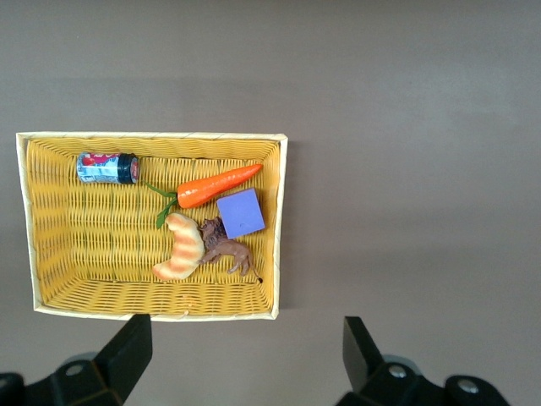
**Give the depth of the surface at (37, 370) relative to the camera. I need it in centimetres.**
About 58.8 centimetres.

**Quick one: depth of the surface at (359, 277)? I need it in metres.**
About 0.578 metres.

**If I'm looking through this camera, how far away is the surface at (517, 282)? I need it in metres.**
About 0.586 metres.

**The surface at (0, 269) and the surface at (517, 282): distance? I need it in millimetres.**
About 914 millimetres.

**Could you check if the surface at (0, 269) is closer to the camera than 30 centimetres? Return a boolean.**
False

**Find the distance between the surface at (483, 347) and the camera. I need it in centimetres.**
About 60.2 centimetres.

